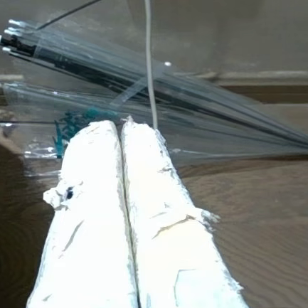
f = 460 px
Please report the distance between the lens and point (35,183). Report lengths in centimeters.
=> 76.3
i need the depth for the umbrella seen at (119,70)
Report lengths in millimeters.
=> 707
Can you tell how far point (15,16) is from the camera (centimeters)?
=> 66.0
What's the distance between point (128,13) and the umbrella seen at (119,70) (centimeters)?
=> 8.5
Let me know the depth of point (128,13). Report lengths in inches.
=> 26.4
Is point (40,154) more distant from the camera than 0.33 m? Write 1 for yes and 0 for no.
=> 1
